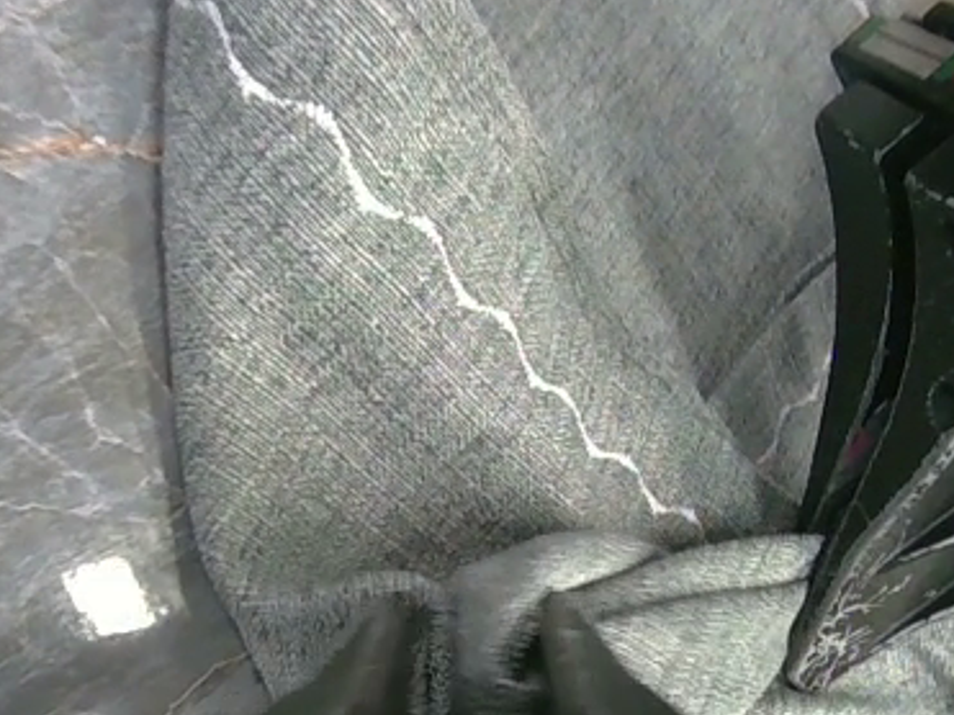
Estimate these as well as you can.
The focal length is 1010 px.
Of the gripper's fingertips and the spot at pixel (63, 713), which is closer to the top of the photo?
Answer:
the gripper's fingertips
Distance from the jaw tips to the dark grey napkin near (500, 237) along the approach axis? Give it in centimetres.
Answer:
6.8
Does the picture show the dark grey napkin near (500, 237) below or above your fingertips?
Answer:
above
